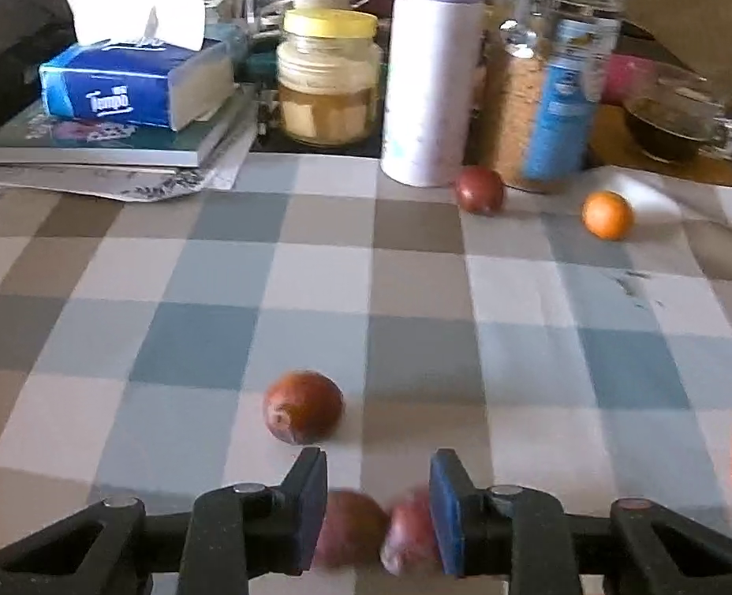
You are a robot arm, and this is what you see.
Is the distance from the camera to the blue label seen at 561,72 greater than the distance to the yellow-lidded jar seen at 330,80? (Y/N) N.
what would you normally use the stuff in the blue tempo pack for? wiping your nose or hands
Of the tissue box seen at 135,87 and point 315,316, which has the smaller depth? point 315,316
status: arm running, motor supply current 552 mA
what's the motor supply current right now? 552 mA
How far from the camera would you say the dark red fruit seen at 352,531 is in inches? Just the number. 8.5
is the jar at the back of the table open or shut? shut
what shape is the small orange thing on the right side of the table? it's round, like a little ball.
